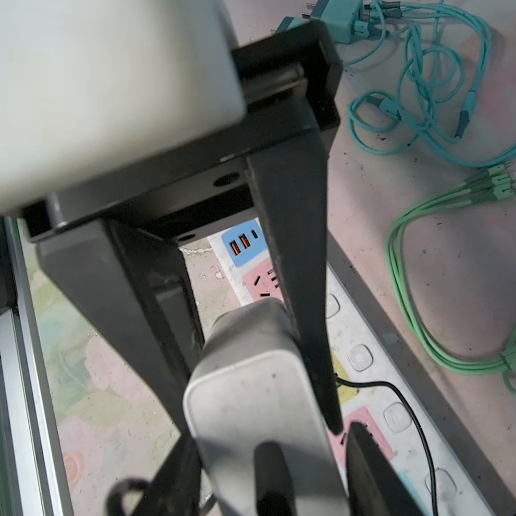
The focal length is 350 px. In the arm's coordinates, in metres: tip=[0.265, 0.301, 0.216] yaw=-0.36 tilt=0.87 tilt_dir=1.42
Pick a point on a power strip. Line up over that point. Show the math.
Power strip: pixel (361, 359)
Spot straight below the gripper: (263, 442)
Offset right in the picture ≈ 0.031 m
Offset up in the picture ≈ 0.032 m
Picture right, in the arm's axes = (cos(yaw), sin(yaw)) = (cos(-0.36), sin(-0.36)) = (0.936, -0.352)
Picture up, in the arm's axes = (-sin(yaw), cos(yaw)) = (0.352, 0.936)
Move = offset right * picture right + offset up * picture up = 0.031 * (0.936, -0.352) + 0.032 * (0.352, 0.936) = (0.040, 0.019) m
New position = tip + move = (0.265, 0.301) + (0.040, 0.019) = (0.305, 0.320) m
Length of the move = sqrt(0.040^2 + 0.019^2) = 0.044 m
Lined up before moving (within 0.02 m)? 0.044 >= 0.02, so no
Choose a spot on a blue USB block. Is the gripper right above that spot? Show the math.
Blue USB block: pixel (243, 240)
Spot straight below the gripper: (263, 442)
Offset right in the picture ≈ -0.060 m
Offset up in the picture ≈ 0.127 m
Picture right, in the arm's axes = (cos(yaw), sin(yaw)) = (cos(-0.36), sin(-0.36)) = (0.936, -0.352)
Picture up, in the arm's axes = (-sin(yaw), cos(yaw)) = (0.352, 0.936)
Move = offset right * picture right + offset up * picture up = -0.060 * (0.936, -0.352) + 0.127 * (0.352, 0.936) = (-0.011, 0.140) m
New position = tip + move = (0.265, 0.301) + (-0.011, 0.140) = (0.254, 0.441) m
Length of the move = sqrt((-0.011)^2 + 0.140^2) = 0.140 m
Lined up (within 0.02 m)? 0.140 >= 0.02, so no
